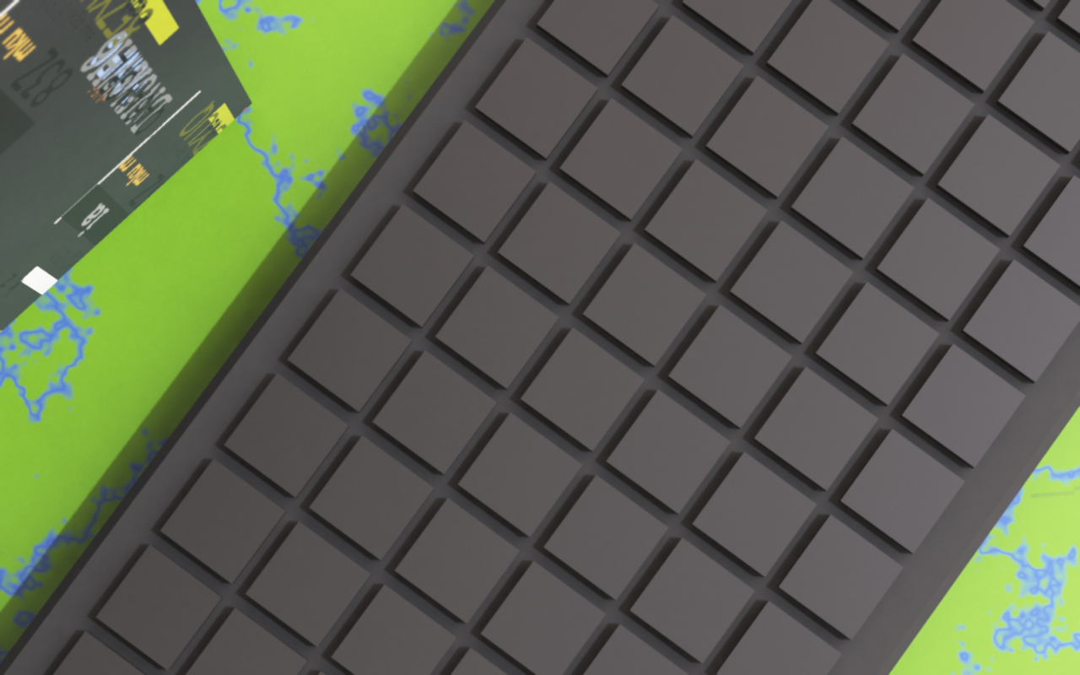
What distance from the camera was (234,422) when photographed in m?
0.476

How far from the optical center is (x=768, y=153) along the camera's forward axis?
47.9 cm

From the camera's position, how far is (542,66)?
1.575 ft

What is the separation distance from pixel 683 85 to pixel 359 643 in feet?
0.381

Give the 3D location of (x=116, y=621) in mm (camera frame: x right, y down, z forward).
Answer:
(-75, 51, 470)

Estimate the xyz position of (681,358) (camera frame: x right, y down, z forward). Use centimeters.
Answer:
(2.5, 0.4, 47.5)

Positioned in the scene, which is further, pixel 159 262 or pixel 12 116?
pixel 159 262

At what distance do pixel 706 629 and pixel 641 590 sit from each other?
1.4 cm

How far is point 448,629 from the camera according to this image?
1.551 feet

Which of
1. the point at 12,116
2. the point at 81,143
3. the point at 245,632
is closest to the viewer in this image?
the point at 12,116

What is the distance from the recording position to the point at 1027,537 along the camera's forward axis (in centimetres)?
48.9

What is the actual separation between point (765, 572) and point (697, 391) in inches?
1.36

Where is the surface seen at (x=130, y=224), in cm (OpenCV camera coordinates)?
(-7.7, -2.1, 49.4)

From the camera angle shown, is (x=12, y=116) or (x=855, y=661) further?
(x=855, y=661)

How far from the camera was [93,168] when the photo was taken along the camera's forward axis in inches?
17.58

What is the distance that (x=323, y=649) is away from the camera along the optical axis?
47.2cm

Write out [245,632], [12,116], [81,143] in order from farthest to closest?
[245,632] → [81,143] → [12,116]

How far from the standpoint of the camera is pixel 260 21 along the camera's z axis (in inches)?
19.61

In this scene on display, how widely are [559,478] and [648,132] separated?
0.065 metres

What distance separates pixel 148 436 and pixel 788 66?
0.136m

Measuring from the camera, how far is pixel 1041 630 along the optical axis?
1.598 feet

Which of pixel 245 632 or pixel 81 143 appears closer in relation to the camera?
pixel 81 143

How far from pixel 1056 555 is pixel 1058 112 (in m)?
0.082
